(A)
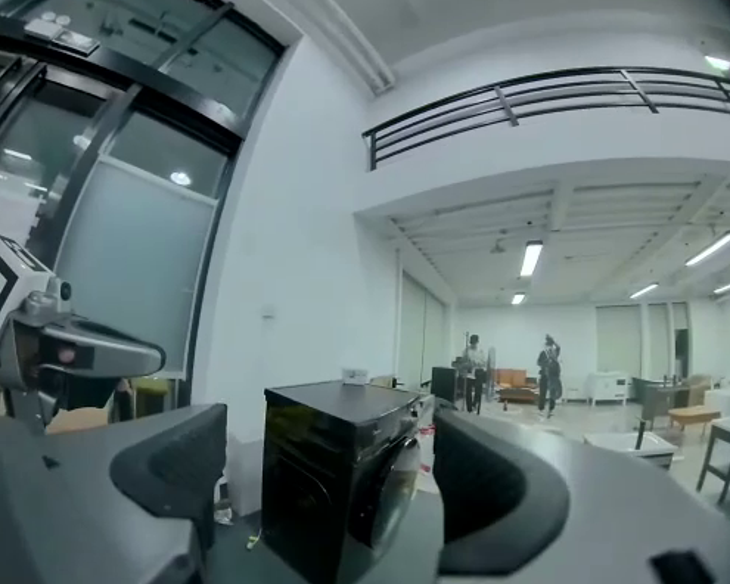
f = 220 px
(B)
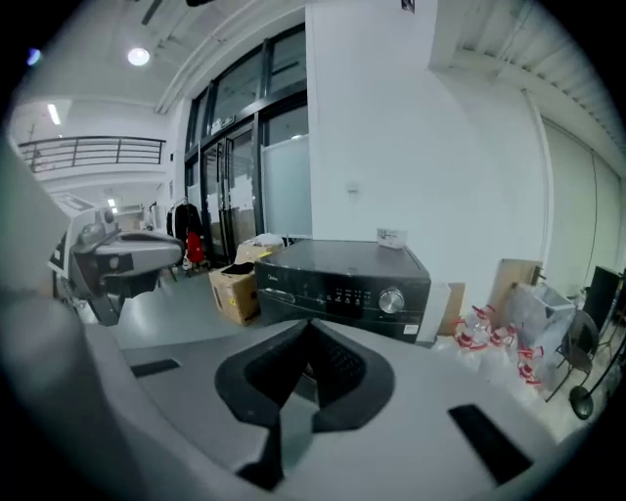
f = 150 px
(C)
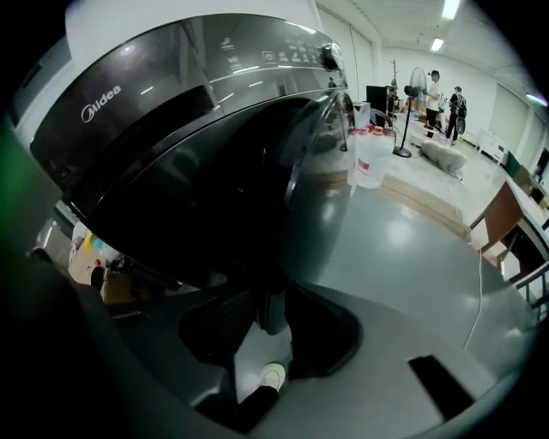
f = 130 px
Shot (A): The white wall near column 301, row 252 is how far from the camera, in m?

1.65 metres

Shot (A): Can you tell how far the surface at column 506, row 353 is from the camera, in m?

5.49 metres

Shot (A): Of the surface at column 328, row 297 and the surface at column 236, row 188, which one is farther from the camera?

the surface at column 328, row 297

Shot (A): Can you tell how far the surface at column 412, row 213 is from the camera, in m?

2.69 metres

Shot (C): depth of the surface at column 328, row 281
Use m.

0.59 metres

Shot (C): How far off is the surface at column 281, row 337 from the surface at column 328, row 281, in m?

0.35 metres

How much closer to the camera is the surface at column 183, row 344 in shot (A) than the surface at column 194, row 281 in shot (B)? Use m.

0.98 metres

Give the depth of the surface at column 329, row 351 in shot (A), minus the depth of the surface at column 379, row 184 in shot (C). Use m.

0.84 metres

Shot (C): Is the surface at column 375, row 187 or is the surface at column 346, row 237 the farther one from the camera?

the surface at column 375, row 187

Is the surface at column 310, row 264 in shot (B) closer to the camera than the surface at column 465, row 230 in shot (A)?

yes

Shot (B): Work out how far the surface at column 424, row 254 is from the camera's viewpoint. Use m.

1.04 metres

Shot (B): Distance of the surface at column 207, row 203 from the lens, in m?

2.41 metres

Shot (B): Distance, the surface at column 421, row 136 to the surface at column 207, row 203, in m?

3.30 metres

